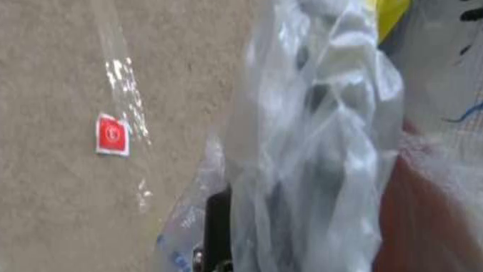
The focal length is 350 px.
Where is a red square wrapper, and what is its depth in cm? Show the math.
Location: (113, 134)
Endpoints: (96, 134), (128, 134)
Size in the image = 128 − 96 = 32 px
Actual size ≈ 4.7 cm
Distance from the camera = focal length × actual size ÷ size in the image = 350 × 4.7 ÷ 32 = 51.4 cm
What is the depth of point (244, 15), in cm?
71.2
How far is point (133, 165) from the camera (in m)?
0.52
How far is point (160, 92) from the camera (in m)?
0.58
